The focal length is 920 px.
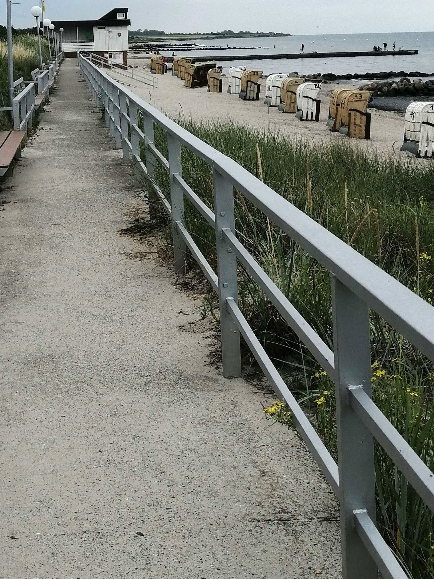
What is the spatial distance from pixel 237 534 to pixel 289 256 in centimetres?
235

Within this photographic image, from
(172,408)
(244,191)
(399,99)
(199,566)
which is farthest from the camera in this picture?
(399,99)

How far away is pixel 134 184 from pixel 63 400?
594 centimetres

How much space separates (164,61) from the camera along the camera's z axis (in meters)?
60.9

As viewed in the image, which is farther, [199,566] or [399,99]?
[399,99]

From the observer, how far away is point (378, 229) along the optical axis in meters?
5.18

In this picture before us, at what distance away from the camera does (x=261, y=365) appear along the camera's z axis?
360 centimetres

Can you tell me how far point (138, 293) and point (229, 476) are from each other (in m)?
2.46

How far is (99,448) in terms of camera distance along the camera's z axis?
141 inches

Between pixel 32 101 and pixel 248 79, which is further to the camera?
pixel 248 79

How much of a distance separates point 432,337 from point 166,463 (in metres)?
1.99

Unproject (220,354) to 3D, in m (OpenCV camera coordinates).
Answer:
(0.01, 0.31, 4.61)

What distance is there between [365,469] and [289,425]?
1.45m

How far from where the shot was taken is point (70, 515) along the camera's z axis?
309cm

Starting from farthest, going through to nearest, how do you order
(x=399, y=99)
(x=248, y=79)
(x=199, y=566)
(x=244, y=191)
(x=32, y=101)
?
1. (x=399, y=99)
2. (x=248, y=79)
3. (x=32, y=101)
4. (x=244, y=191)
5. (x=199, y=566)

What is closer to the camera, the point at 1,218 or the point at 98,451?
the point at 98,451

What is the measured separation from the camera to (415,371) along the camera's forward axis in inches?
150

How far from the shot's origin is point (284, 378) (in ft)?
13.9

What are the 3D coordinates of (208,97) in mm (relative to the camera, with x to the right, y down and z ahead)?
(-308, -7193, 33808)

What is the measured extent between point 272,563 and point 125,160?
9.13m

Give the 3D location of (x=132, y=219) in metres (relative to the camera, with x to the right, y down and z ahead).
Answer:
(-0.73, -0.60, 7.90)

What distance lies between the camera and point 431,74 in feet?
237

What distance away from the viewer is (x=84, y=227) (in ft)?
25.1
